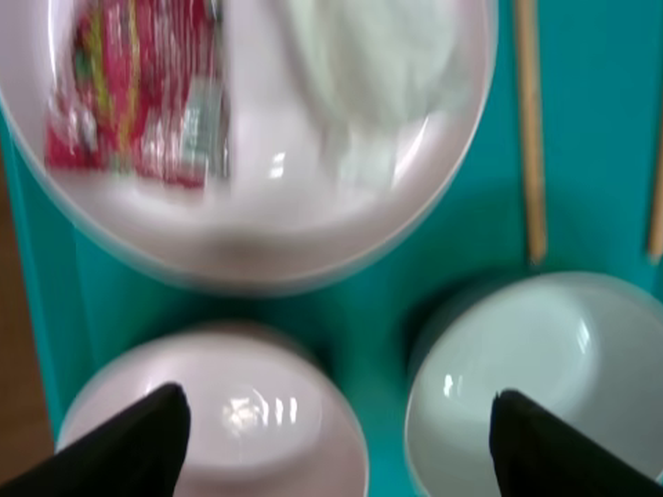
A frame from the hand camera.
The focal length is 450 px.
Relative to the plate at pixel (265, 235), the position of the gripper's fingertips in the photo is lower.
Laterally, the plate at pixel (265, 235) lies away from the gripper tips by 3.3cm to the left.
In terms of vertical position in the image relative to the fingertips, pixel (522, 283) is further up.
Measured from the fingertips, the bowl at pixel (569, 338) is 16.8cm away.
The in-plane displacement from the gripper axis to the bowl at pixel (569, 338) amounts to 11.2cm to the right and 6.4cm down.
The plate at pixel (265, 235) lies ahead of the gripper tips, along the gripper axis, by 11.1cm.
